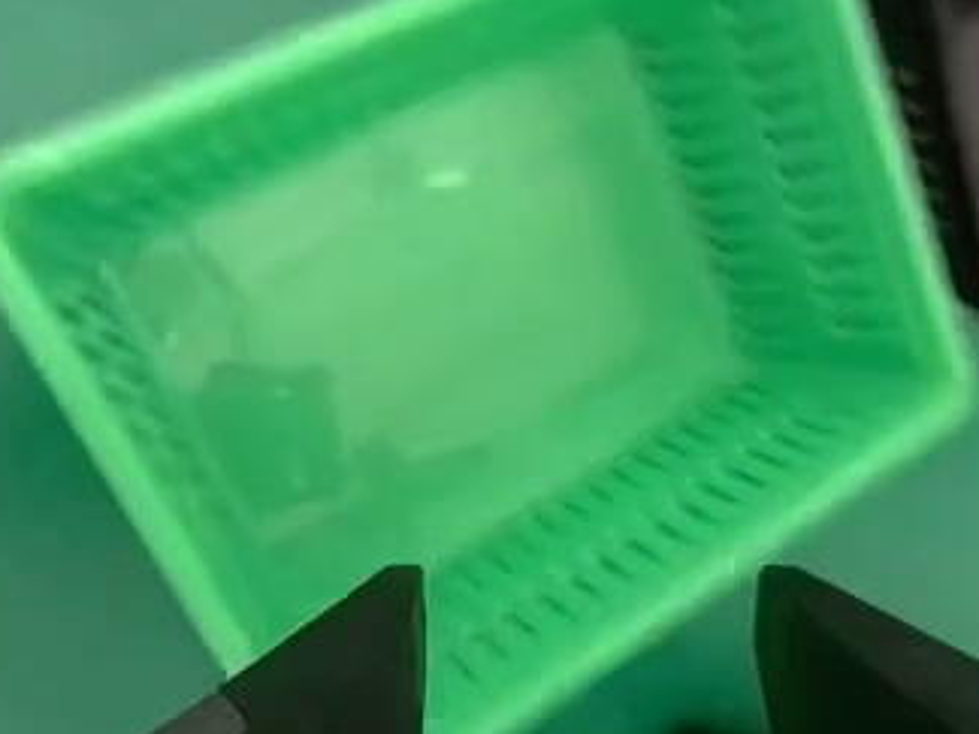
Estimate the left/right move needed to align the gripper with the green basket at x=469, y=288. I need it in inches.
0.7in left

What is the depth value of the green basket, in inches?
Approximately 8.6in

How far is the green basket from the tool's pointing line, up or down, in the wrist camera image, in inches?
0.6in up

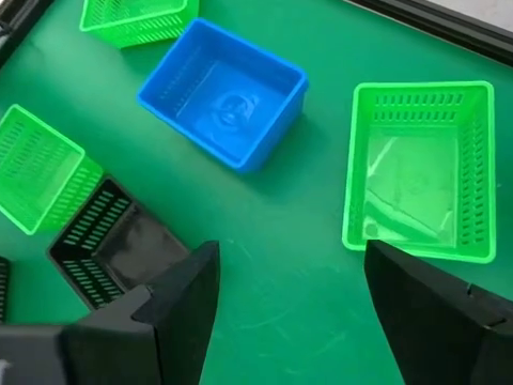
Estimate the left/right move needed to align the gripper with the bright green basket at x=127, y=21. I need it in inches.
6.8in left

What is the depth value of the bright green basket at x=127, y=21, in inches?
Approximately 16.6in

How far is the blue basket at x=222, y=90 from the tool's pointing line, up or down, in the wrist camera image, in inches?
1.1in up

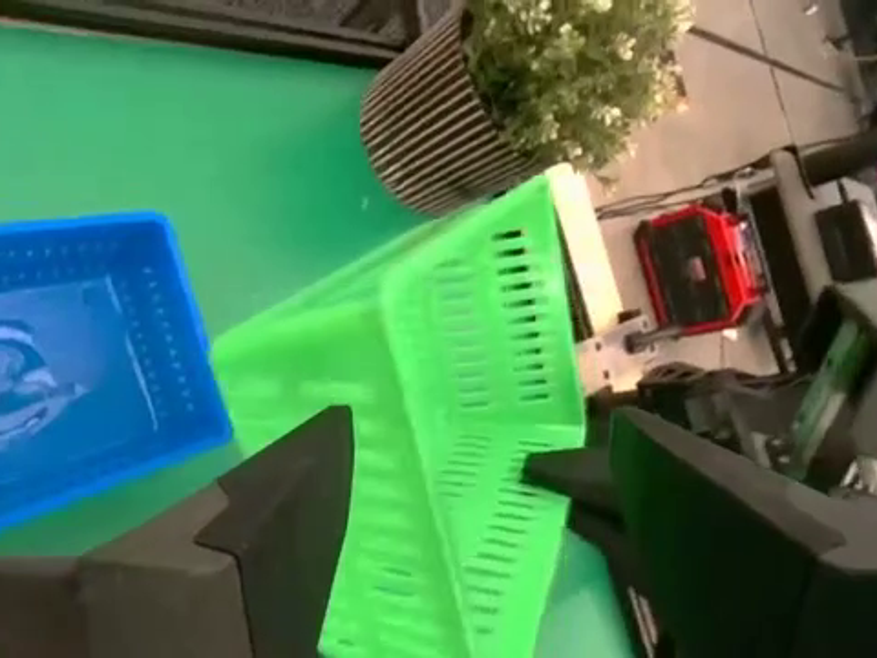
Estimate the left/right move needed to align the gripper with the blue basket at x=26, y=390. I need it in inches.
7.7in left

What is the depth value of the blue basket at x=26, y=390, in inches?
Approximately 10.7in

